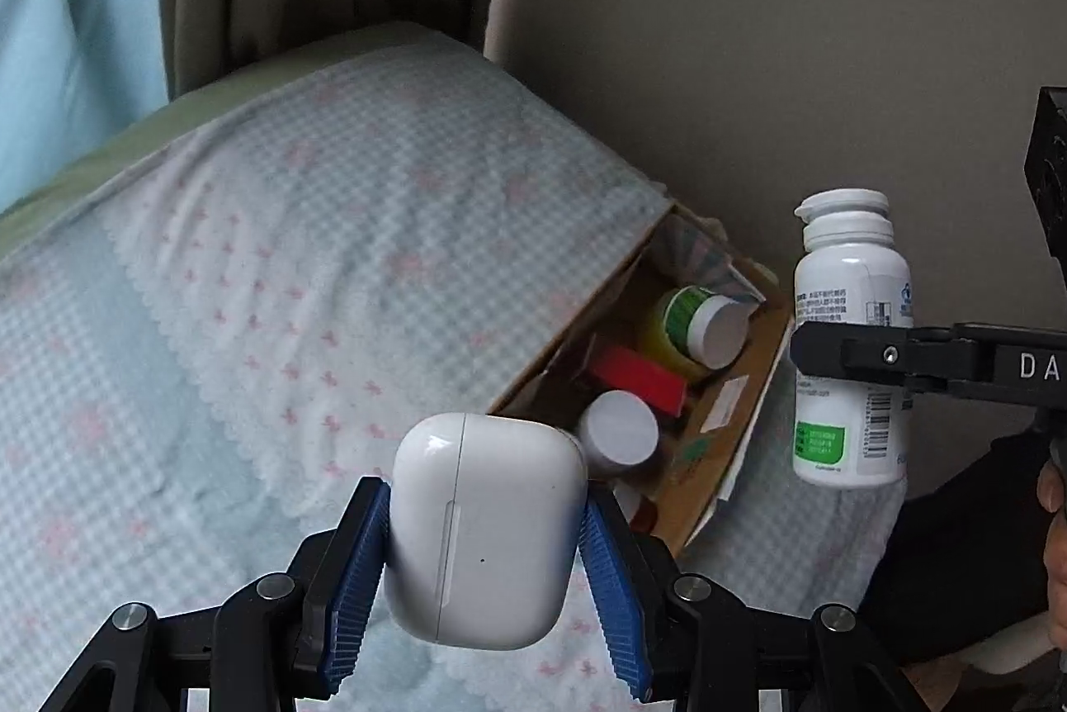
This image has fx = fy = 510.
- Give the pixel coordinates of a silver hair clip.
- I can't spot any silver hair clip.
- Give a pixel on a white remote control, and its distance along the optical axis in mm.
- I can't answer that: there isn't a white remote control in the photo.
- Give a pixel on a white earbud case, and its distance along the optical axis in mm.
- <486, 536>, 101 millimeters
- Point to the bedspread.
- <156, 396>
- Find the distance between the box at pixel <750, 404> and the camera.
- Seen from the camera, the box at pixel <750, 404> lies at a depth of 396 millimeters.
